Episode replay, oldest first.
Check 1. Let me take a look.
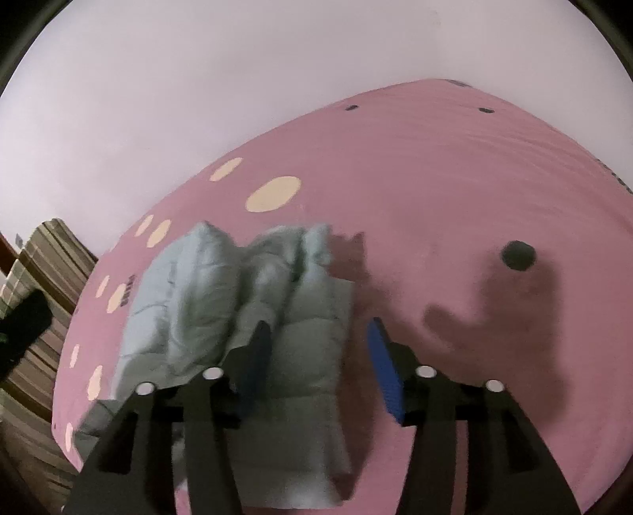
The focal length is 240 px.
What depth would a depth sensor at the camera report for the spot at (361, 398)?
around 170 mm
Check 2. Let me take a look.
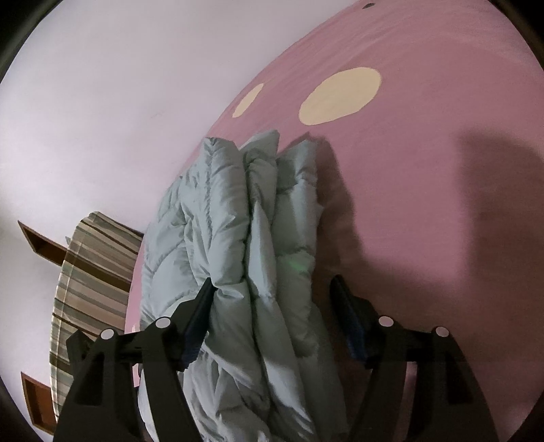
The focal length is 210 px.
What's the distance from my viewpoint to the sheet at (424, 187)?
around 82 mm
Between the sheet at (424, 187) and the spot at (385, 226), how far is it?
around 30 mm
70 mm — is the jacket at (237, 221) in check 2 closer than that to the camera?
no
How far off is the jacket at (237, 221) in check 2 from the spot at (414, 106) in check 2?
around 135 mm
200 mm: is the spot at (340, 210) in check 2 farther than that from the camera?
no
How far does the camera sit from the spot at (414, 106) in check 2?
around 93 mm
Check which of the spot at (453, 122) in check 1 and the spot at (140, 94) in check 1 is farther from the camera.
the spot at (140, 94) in check 1
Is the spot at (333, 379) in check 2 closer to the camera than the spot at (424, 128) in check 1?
yes
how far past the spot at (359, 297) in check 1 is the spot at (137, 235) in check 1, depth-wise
around 454 mm
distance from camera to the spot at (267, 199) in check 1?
around 402 mm
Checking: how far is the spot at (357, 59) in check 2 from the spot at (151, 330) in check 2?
around 278 mm
